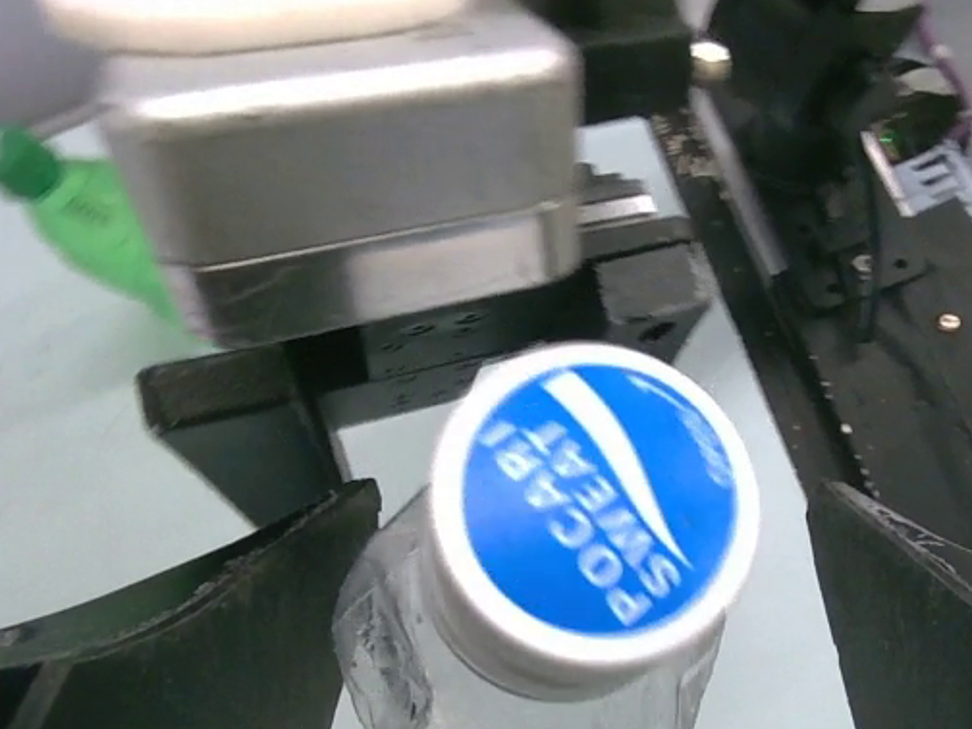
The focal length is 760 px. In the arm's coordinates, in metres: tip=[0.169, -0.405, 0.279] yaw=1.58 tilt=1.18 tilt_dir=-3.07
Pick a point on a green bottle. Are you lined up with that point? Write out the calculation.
Green bottle: pixel (93, 226)
Where the gripper would land, going straight down: (672, 588)
Offset right in the picture ≈ -0.284 m
Offset up in the picture ≈ 0.180 m
Picture right, in the arm's axes = (cos(yaw), sin(yaw)) = (cos(1.58), sin(1.58)) = (-0.009, 1.000)
Picture up, in the arm's axes = (-sin(yaw), cos(yaw)) = (-1.000, -0.009)
Move = offset right * picture right + offset up * picture up = -0.284 * (-0.009, 1.000) + 0.180 * (-1.000, -0.009) = (-0.177, -0.286) m
Goal = tip + move = (0.169, -0.405) + (-0.177, -0.286) = (-0.008, -0.691) m
Length of the move = sqrt((-0.177)^2 + (-0.286)^2) = 0.336 m
Lined up (within 0.02 m)? 0.336 >= 0.02, so no
